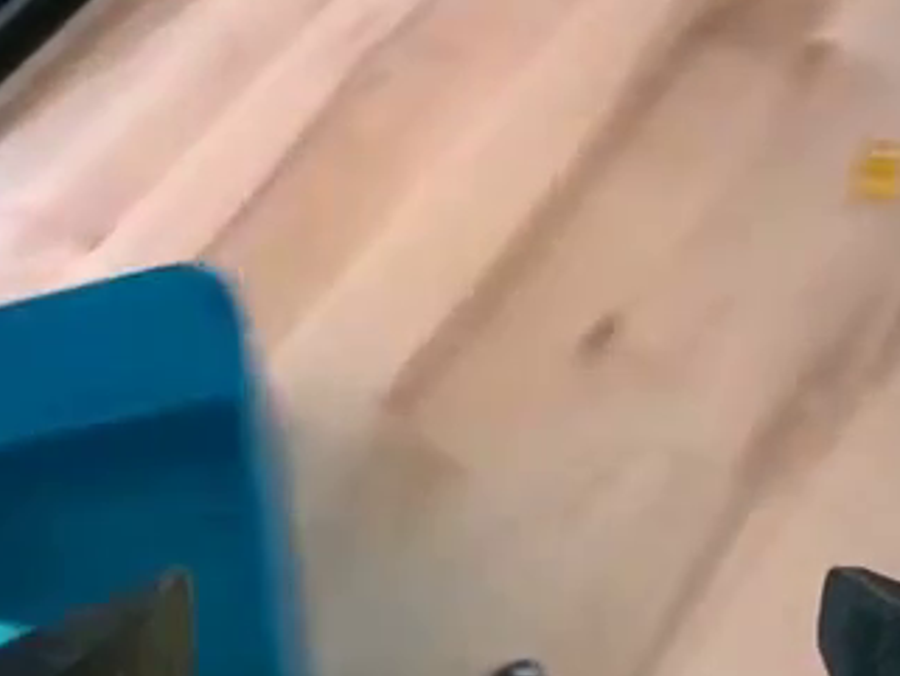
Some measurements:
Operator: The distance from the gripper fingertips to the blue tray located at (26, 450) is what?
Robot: 10.2 inches.
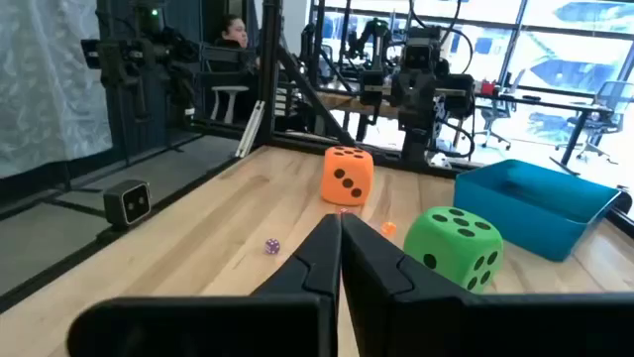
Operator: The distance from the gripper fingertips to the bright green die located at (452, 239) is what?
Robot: 10.0 inches.
